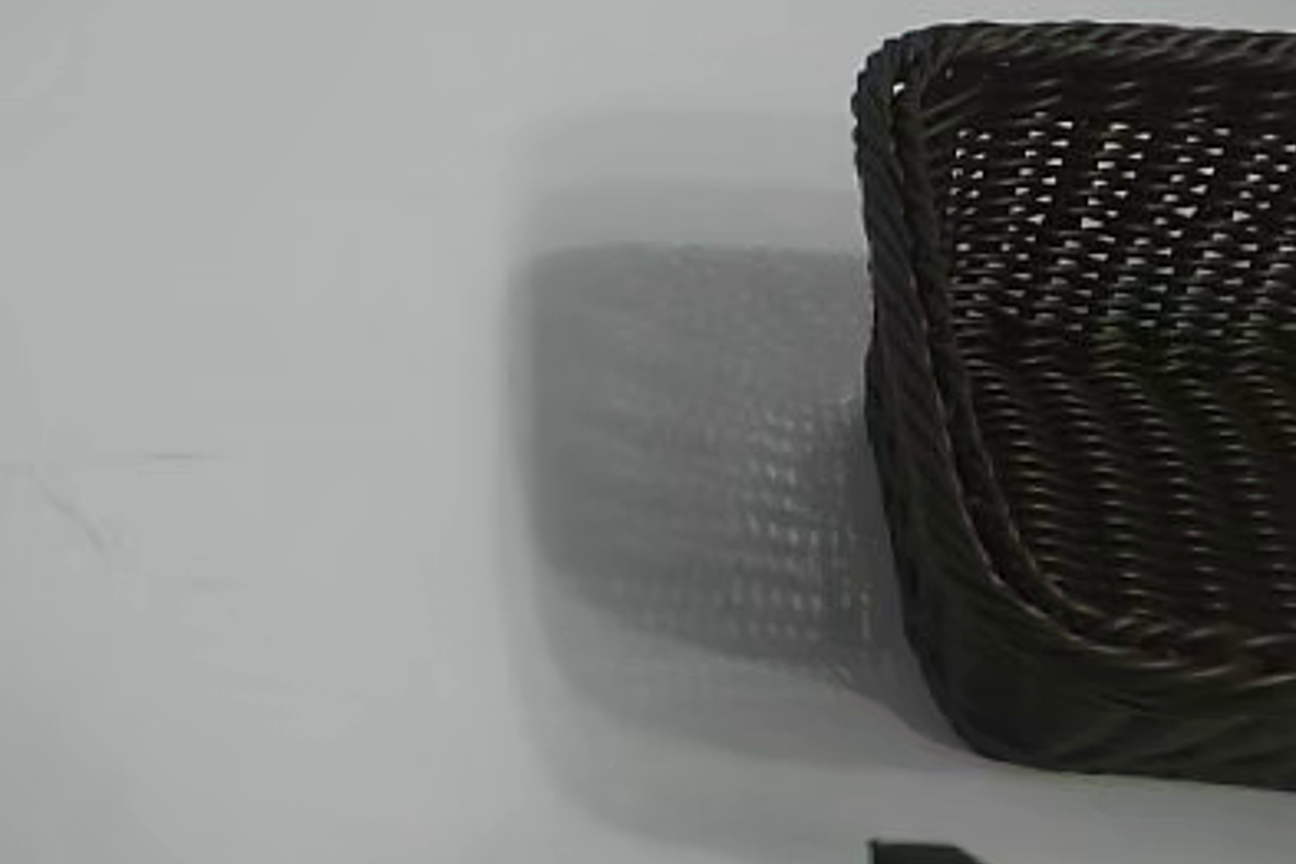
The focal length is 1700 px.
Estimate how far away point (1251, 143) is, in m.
0.448
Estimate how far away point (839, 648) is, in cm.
43.6
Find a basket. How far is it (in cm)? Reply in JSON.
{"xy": [1162, 370], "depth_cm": 48.8}
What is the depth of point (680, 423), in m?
0.483
